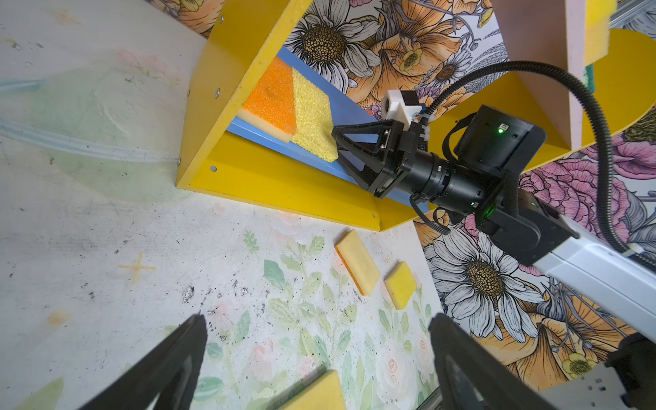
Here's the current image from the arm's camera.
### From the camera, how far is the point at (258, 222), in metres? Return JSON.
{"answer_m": 0.379}

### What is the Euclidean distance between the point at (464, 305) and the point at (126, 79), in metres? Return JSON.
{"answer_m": 0.991}

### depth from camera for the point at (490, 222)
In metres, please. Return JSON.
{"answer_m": 0.264}

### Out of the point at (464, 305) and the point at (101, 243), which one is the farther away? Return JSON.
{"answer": "point at (464, 305)"}

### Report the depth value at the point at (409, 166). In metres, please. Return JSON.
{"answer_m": 0.260}

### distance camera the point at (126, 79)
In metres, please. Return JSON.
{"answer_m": 0.322}

